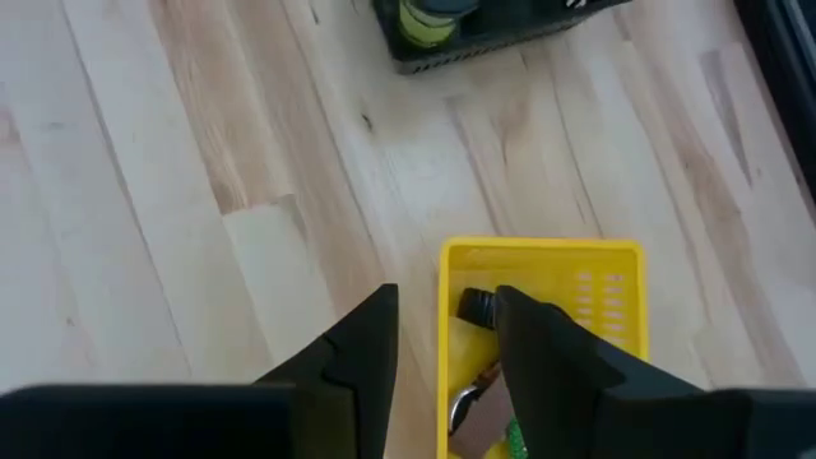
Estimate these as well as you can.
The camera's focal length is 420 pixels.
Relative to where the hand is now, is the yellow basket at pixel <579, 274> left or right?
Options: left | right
right

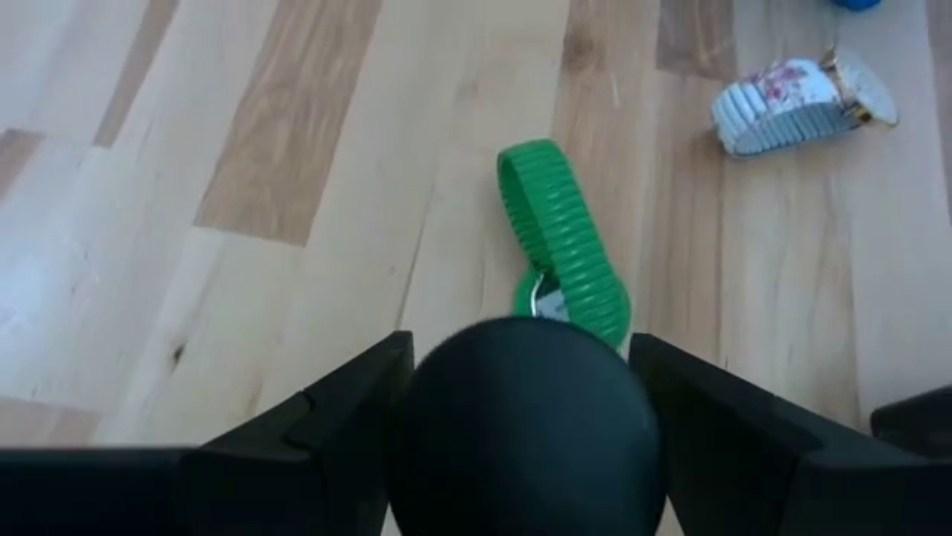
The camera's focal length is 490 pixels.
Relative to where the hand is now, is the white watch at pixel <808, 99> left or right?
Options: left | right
right

